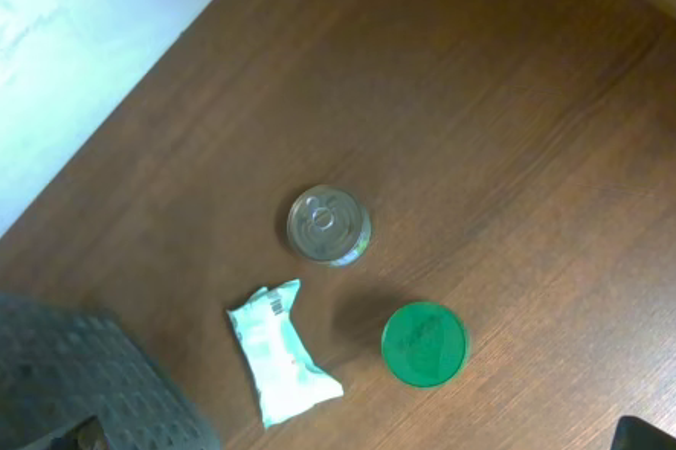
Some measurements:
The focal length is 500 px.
Q: If the green-lidded jar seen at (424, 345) is dragged toward the pale mint packet seen at (293, 385), which side of the green-lidded jar leads, left or right?
A: Left.
Q: Suppose a coordinate system puts the green-lidded jar at a higher x than the pale mint packet seen at (293, 385). Toward which image side, left or right, does x increase?
A: Right.
